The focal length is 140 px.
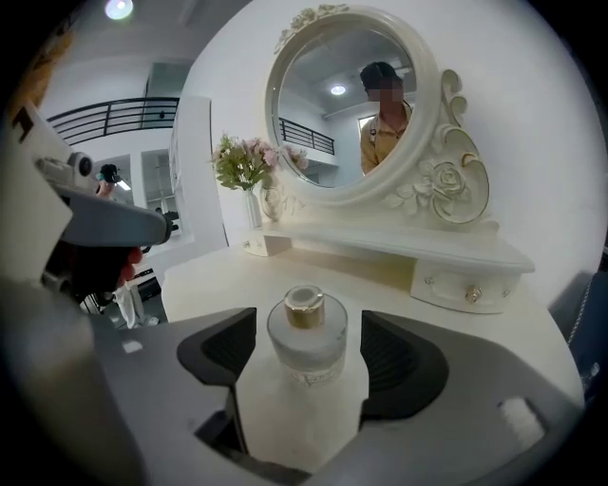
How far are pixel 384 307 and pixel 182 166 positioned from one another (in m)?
1.220

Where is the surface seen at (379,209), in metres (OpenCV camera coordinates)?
(0.159, -0.068, 0.291)

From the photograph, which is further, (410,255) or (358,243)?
(358,243)

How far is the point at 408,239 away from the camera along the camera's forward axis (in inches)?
8.08

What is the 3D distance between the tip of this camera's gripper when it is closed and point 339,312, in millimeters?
34

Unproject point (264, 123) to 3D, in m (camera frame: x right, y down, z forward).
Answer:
(-0.145, -0.401, 0.404)

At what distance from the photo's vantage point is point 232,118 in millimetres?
573

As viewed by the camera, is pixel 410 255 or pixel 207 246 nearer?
pixel 410 255

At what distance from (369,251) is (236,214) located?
758mm

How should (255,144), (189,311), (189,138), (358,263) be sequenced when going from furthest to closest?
(189,138), (255,144), (358,263), (189,311)

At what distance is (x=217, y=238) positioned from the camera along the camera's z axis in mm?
962

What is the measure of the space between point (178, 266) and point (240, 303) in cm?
42.3

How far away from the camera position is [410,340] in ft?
0.151

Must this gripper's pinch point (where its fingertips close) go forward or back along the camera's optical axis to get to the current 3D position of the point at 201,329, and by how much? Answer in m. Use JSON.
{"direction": "back", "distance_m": 0.059}

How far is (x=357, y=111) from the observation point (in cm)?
334.0

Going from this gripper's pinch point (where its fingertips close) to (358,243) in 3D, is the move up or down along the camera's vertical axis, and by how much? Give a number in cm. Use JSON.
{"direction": "up", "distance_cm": 4.8}

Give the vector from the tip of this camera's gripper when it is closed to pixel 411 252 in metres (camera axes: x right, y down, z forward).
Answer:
(0.147, -0.036, 0.060)

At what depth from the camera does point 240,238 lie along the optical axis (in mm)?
481

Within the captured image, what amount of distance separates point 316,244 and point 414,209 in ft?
0.897

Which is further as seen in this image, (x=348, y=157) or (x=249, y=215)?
(x=348, y=157)

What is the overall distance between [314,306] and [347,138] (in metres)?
5.153

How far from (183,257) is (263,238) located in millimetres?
805

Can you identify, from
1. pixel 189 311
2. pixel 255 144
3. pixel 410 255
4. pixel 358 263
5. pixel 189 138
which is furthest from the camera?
pixel 189 138

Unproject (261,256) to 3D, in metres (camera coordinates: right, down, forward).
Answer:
(-0.145, 0.053, 0.449)

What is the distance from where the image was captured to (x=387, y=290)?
0.227 m

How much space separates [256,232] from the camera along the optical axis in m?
0.416

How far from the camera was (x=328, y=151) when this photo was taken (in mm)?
4447
